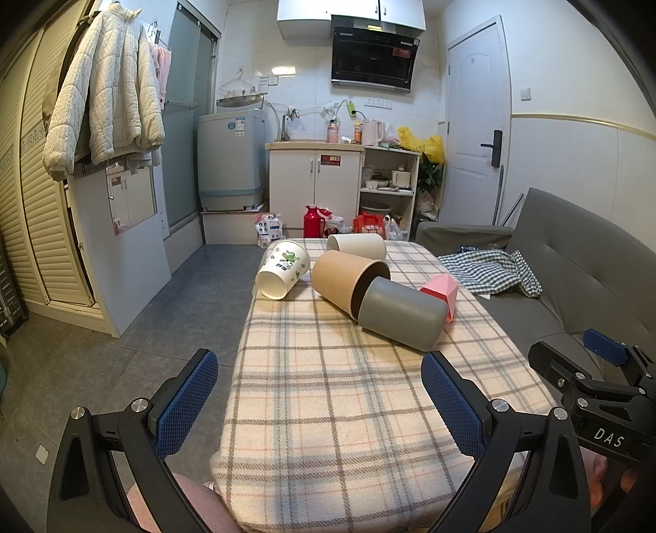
Q: Assuming the checked cloth located at x=335, y=439 stays put, should the white patterned cup located at x=288, y=260 be carried down or up in the picture to reach it?
A: Down
Q: Toward the checked cloth located at x=335, y=439, does the grey cup located at x=411, y=317 need to move up or down in the image?
A: Down
Q: To get to the brown cup located at x=342, y=278, what vertical direction in the photo does the checked cloth located at x=335, y=439 need to move in?
A: Up
Q: Is the white patterned cup located at x=288, y=260 narrow enough to fit between the fingers when they open to 2 in? Reply YES or NO.
A: NO
Q: Is the grey cup located at x=411, y=317 more than 6 in in width? Reply YES or NO.
A: NO
Q: Quick one: in the image, is the white patterned cup located at x=288, y=260 right of the grey cup located at x=411, y=317 or left of it?
A: Left
